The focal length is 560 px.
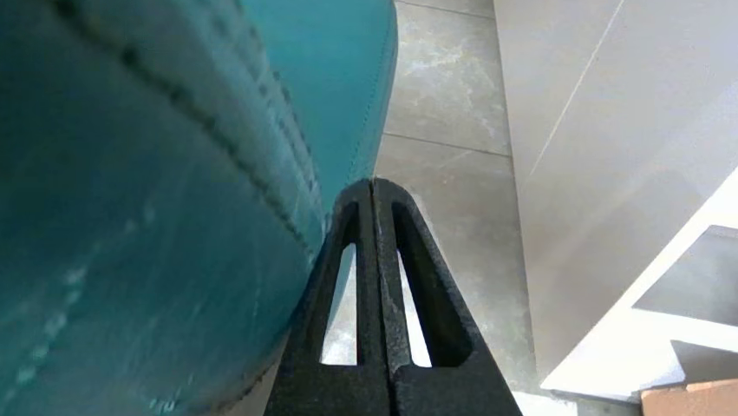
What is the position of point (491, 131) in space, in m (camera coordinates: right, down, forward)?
(0.280, -0.176, 1.322)

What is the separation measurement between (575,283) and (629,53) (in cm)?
32.2

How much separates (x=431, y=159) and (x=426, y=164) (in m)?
0.021

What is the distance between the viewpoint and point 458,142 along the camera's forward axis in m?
1.275

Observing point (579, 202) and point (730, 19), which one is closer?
point (730, 19)

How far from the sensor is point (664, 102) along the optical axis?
666 mm

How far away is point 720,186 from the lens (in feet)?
1.752

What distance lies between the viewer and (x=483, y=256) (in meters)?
1.066

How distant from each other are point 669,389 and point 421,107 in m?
0.802

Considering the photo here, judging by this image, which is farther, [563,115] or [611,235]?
[563,115]

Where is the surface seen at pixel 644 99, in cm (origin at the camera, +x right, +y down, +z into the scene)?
(33.8, -13.3, 71.5)

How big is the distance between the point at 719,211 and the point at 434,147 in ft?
2.486

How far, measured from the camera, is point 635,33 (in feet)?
2.568

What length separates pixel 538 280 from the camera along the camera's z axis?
0.966m

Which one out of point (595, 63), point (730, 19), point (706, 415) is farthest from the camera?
point (595, 63)

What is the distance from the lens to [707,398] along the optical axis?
729mm

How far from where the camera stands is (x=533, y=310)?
3.151ft

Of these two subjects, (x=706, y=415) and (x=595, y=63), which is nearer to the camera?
(x=706, y=415)

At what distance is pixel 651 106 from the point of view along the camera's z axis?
0.697 metres

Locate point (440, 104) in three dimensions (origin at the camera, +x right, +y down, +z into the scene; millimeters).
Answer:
(168, -246, 1360)

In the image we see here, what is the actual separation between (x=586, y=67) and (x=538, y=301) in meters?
0.390

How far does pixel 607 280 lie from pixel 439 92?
78.9 centimetres

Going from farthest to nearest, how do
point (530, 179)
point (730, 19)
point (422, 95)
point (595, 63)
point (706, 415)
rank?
point (422, 95) > point (530, 179) > point (595, 63) > point (706, 415) > point (730, 19)
